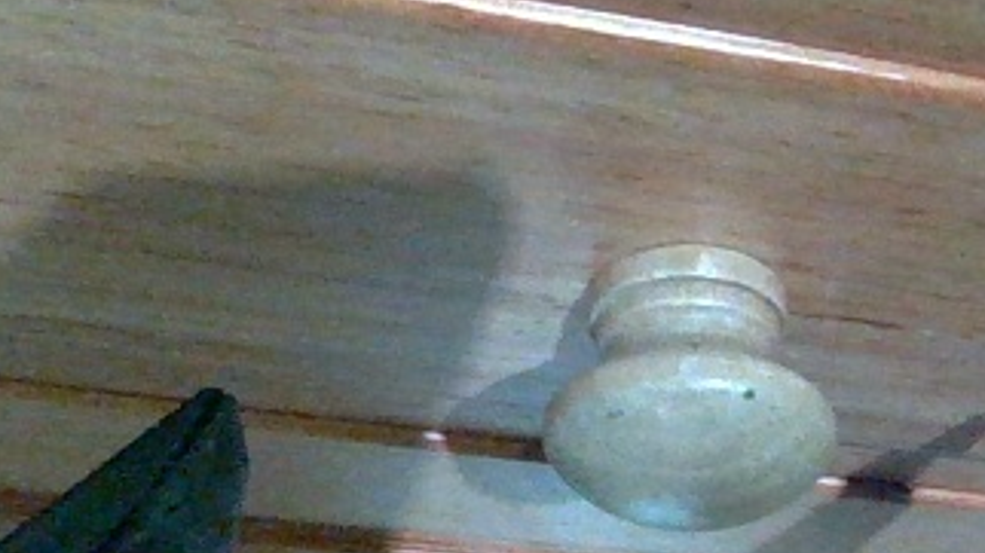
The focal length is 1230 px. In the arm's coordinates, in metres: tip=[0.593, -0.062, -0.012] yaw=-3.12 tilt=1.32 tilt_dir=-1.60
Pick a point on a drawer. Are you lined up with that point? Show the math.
Drawer: pixel (255, 142)
Where the gripper would land, going straight down: (723, 445)
Offset right in the image ≈ -0.040 m
Offset up in the image ≈ 0.008 m
Image right, in the arm's axes = (cos(yaw), sin(yaw)) = (cos(-3.12), sin(-3.12)) = (-1.000, -0.022)
Image up, in the arm's axes = (-sin(yaw), cos(yaw)) = (0.022, -1.000)
Move = offset right · image right + offset up · image up = -0.040 · (-1.000, -0.022) + 0.008 · (0.022, -1.000) = (0.040, -0.007) m
Goal = tip + move = (0.593, -0.062) + (0.040, -0.007) = (0.633, -0.069) m
Length of the move = √(0.040² + (-0.007)²) = 0.041 m
Lined up (within 0.02 m)? 0.041 ≥ 0.02, so no
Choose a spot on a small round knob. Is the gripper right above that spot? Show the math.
Small round knob: pixel (686, 395)
Where the gripper would land, going straight down: (723, 445)
Offset right in the image ≈ -0.006 m
Offset up in the image ≈ -0.004 m
Image right, in the arm's axes = (cos(yaw), sin(yaw)) = (cos(-3.12), sin(-3.12)) = (-1.000, -0.022)
Image up, in the arm's axes = (-sin(yaw), cos(yaw)) = (0.022, -1.000)
Move = offset right · image right + offset up · image up = -0.006 · (-1.000, -0.022) + (-0.004) · (0.022, -1.000) = (0.006, 0.004) m
Goal = tip + move = (0.593, -0.062) + (0.006, 0.004) = (0.599, -0.058) m
Length of the move = √(0.006² + 0.004²) = 0.007 m
Lined up (within 0.02 m)? 0.007 < 0.02, so yes
